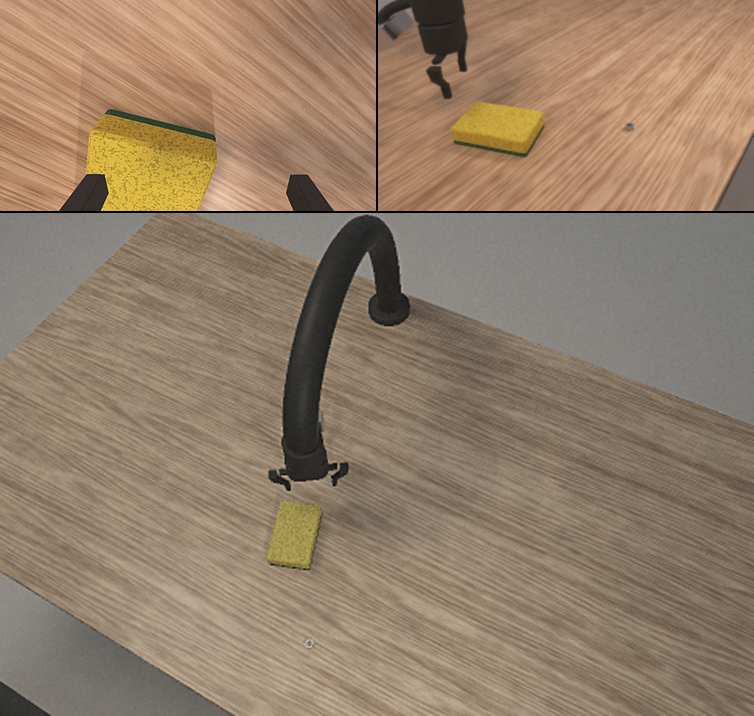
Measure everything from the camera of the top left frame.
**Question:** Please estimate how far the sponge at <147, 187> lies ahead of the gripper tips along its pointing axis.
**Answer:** Approximately 39 mm.

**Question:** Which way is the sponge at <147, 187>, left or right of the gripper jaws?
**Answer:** Pretty sure it's left.

